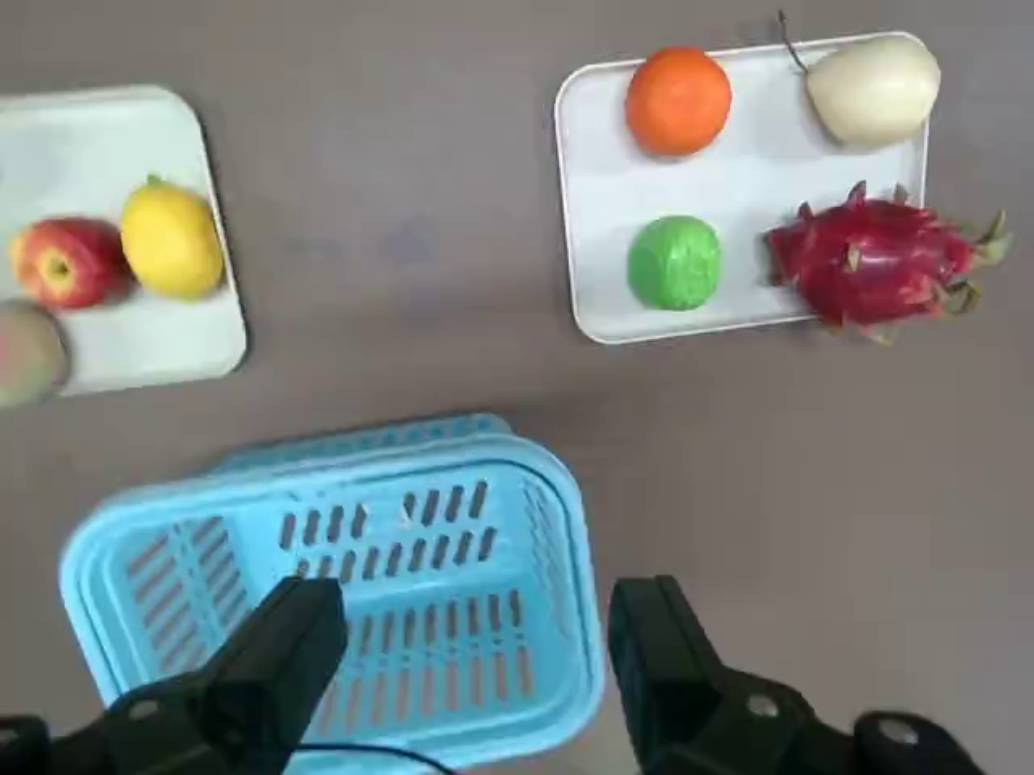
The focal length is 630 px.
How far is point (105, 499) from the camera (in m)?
0.542
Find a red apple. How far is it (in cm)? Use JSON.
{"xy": [73, 263], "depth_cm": 43.5}
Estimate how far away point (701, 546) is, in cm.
60.4
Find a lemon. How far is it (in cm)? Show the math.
Pixel: (172, 241)
Endpoints: (152, 177), (187, 301)
Span in the image = sqrt((187 - 152)^2 + (301 - 177)^2) = 129 px
True span: about 9.0 cm
Depth = focal length * true span / span in the image = 630 * 9.0 / 129 = 44.0 cm
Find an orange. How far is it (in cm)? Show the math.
Pixel: (679, 100)
Endpoints: (624, 102), (731, 102)
Span in the image = 731 - 624 = 107 px
True span: about 7.4 cm
Depth = focal length * true span / span in the image = 630 * 7.4 / 107 = 43.6 cm
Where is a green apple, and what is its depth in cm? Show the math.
Pixel: (674, 263)
Endpoints: (674, 215), (674, 310)
Span in the image = 310 - 215 = 95 px
True span: about 7.2 cm
Depth = focal length * true span / span in the image = 630 * 7.2 / 95 = 47.7 cm
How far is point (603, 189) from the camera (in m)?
0.504
